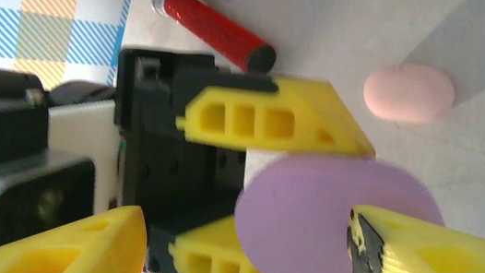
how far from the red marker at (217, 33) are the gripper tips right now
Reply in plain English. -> 32.6 cm, roughly.
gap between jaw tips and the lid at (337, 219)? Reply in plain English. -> I'd put it at 2.6 cm.
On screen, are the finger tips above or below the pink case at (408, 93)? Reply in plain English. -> The finger tips appear below the pink case at (408, 93) in the camera image.
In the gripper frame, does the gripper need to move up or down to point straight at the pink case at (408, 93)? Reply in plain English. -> For pointing at the pink case at (408, 93), the required vertical shift in the tool frame is down.
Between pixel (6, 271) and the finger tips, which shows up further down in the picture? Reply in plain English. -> Pixel (6, 271) is further down in the picture.
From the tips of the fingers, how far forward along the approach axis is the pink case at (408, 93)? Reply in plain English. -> About 15.7 cm, forward only.
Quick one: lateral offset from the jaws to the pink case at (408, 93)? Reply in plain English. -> Maybe 11.5 cm right.
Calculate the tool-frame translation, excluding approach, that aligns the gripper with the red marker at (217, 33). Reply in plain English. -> Move the gripper 2.9 cm left and 5.2 cm down.
